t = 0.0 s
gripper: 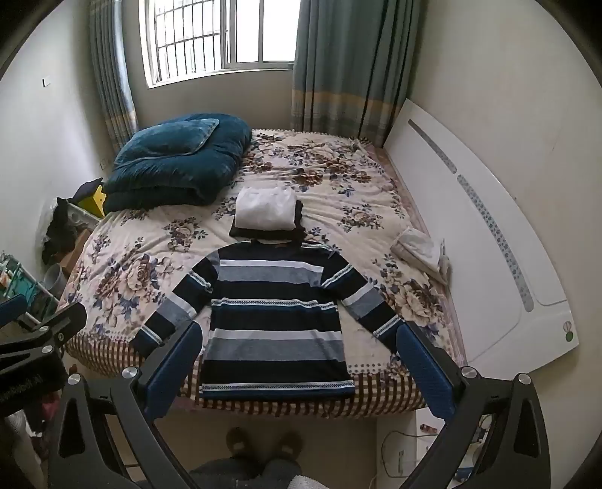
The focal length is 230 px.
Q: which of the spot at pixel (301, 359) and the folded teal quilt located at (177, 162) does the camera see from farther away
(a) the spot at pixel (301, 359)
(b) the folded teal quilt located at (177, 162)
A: b
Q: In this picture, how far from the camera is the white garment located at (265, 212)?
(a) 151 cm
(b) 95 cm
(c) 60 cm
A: b
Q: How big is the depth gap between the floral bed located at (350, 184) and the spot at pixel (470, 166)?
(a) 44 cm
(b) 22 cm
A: a
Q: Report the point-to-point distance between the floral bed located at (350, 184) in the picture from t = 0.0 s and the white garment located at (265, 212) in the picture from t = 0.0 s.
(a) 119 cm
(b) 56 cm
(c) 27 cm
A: b
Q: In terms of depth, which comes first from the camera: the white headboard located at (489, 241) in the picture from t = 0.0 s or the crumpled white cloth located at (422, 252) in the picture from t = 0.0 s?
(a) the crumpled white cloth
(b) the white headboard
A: b
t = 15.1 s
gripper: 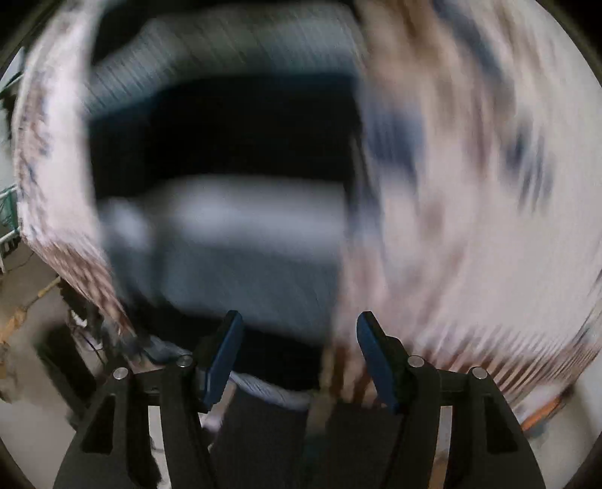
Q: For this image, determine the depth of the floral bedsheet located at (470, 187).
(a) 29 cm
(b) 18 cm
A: b
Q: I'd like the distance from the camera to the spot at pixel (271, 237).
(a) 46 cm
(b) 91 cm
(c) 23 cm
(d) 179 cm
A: c
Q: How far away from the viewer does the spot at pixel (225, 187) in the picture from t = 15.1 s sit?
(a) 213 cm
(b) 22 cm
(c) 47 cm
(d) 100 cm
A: b
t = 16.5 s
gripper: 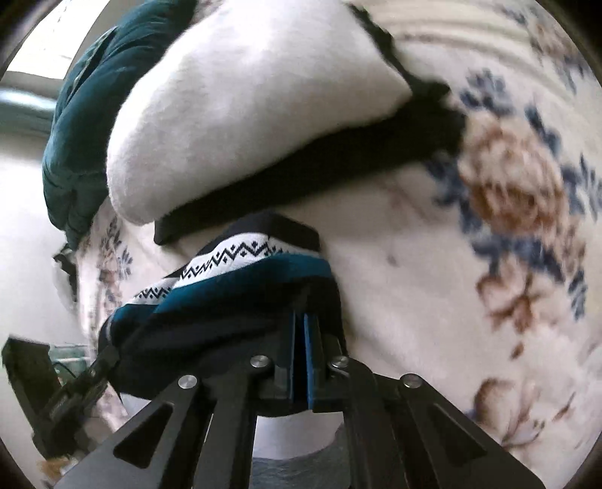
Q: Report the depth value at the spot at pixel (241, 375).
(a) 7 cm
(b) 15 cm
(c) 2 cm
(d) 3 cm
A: a
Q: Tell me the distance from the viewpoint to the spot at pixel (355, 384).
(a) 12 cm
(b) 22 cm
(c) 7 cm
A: c
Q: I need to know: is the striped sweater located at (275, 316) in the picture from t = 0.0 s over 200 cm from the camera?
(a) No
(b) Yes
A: a
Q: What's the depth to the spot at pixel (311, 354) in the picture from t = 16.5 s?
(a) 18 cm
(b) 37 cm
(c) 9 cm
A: c
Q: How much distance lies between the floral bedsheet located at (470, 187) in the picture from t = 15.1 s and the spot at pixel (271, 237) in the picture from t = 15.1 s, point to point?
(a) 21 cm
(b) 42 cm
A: a
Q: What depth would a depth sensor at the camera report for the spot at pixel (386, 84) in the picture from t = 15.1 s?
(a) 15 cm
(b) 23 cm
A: a
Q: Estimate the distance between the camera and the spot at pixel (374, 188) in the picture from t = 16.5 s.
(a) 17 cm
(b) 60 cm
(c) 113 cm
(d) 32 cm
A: a
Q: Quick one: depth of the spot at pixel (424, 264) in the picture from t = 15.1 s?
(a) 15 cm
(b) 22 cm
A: b
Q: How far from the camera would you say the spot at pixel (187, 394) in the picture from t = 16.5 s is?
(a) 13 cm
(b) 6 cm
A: b
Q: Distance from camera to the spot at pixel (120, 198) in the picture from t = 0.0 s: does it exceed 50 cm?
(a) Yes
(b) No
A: a
